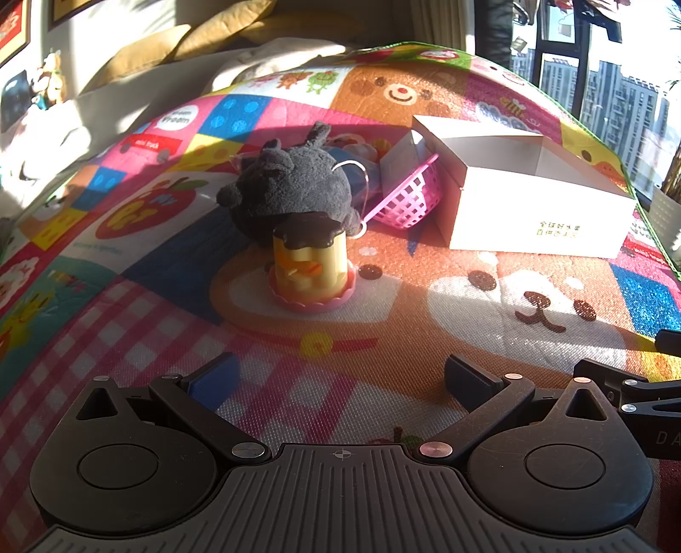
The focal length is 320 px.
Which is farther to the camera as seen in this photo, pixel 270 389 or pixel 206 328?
pixel 206 328

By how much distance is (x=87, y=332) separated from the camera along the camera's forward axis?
155 millimetres

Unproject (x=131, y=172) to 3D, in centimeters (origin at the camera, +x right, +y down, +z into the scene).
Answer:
(-35.5, -18.2, 43.1)

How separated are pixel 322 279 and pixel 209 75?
1071 millimetres

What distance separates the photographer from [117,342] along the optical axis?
152 millimetres

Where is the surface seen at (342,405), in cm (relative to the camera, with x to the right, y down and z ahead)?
(0.1, 5.7, 13.9)

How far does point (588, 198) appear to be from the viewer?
199 mm

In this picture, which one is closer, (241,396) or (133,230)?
(241,396)

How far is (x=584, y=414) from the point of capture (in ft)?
0.23

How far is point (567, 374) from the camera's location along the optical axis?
0.14 metres

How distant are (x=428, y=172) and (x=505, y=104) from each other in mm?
380

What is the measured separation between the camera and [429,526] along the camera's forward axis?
39 mm

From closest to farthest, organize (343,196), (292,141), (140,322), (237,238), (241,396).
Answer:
(241,396) < (140,322) < (343,196) < (237,238) < (292,141)

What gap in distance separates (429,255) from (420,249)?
10 mm

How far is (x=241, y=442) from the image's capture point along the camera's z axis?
0.210 feet

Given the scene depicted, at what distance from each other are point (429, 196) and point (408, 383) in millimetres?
137

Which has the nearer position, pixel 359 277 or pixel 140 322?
pixel 140 322

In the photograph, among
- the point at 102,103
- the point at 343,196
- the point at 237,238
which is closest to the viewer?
the point at 343,196

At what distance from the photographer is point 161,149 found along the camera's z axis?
17.29 inches

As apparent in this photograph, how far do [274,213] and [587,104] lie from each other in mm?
3017

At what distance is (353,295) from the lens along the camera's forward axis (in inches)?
7.81

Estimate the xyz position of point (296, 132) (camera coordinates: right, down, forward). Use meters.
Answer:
(-0.066, -0.220, 0.434)

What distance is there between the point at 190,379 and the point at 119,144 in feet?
1.94
